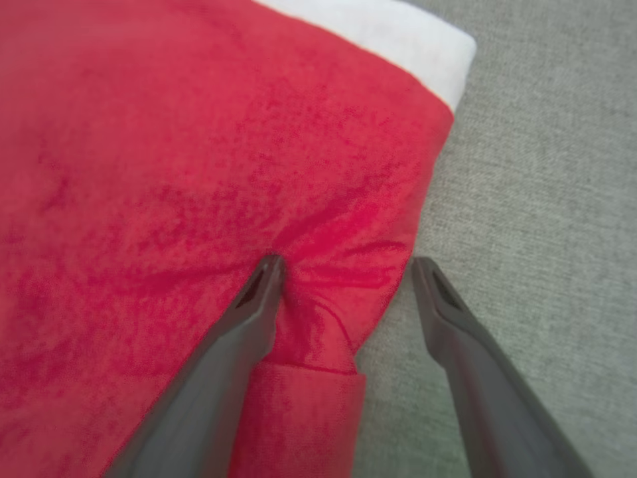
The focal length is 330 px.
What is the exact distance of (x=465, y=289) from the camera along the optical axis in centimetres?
10.0

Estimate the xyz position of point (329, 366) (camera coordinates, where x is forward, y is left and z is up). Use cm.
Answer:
(8.8, -0.3, -3.4)

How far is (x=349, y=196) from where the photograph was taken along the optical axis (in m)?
0.10

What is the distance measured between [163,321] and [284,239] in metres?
0.04

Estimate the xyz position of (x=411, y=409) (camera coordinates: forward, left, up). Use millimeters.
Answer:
(95, -27, -50)

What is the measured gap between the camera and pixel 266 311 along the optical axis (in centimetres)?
8.5

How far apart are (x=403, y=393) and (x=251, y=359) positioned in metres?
0.05

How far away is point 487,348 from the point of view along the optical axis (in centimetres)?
7.0

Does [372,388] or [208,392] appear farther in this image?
[372,388]

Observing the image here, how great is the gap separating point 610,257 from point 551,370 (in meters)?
0.04

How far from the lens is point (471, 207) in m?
0.10

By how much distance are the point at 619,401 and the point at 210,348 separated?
116 mm

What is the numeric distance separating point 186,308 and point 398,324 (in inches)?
2.55

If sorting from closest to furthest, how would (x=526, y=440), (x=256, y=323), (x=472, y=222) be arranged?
1. (x=526, y=440)
2. (x=256, y=323)
3. (x=472, y=222)

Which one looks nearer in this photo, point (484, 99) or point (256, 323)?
point (256, 323)

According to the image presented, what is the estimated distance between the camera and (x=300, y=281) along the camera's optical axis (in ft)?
0.32

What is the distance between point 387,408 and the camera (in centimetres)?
9.6

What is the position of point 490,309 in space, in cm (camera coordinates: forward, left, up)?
(9.8, -5.3, -2.1)

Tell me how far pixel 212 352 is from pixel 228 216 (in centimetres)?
4.3

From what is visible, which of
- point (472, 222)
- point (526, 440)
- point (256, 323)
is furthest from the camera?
point (472, 222)

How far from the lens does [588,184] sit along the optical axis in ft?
0.34

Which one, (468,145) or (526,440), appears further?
(468,145)

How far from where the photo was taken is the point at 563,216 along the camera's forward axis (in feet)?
0.33
